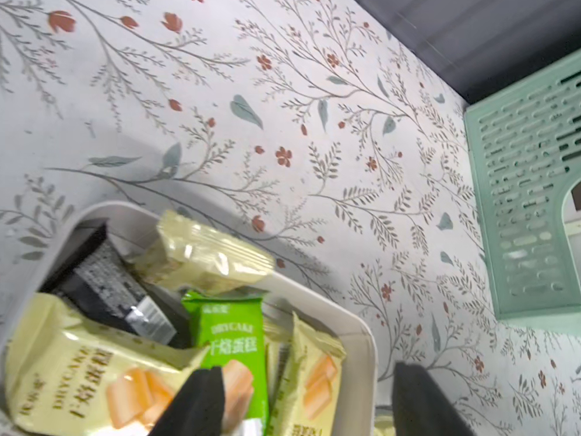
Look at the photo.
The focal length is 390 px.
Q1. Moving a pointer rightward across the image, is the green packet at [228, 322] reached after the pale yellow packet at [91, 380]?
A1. Yes.

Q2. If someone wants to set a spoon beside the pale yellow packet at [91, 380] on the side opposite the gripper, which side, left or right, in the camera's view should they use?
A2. Left.

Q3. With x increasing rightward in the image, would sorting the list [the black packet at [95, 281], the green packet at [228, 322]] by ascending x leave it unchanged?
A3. Yes.

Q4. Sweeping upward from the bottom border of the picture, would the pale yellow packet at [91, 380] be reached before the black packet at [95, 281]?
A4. Yes.

